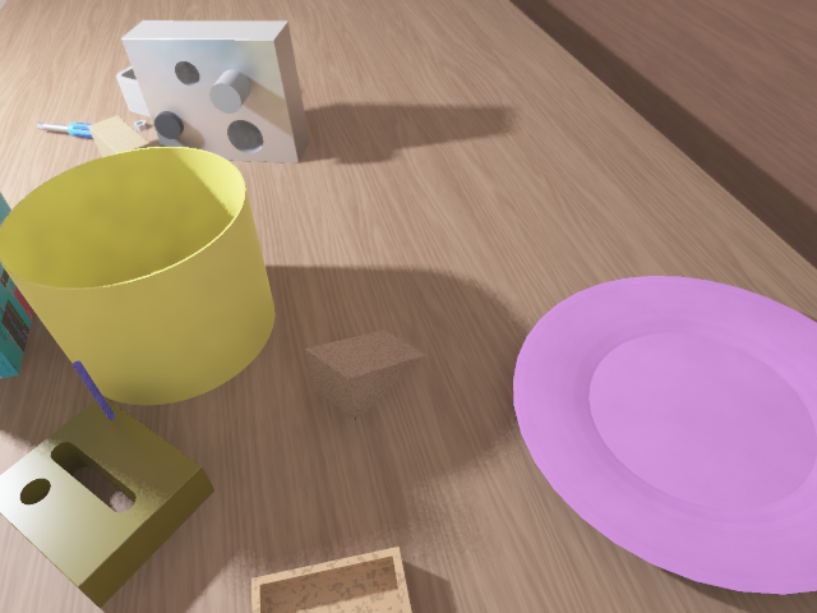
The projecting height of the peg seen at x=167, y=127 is 8 mm.
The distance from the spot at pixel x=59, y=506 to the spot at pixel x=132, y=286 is 131 mm.
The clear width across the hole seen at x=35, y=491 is 17 mm.
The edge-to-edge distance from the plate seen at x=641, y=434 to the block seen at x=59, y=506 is 194 mm.
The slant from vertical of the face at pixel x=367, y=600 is 90°.
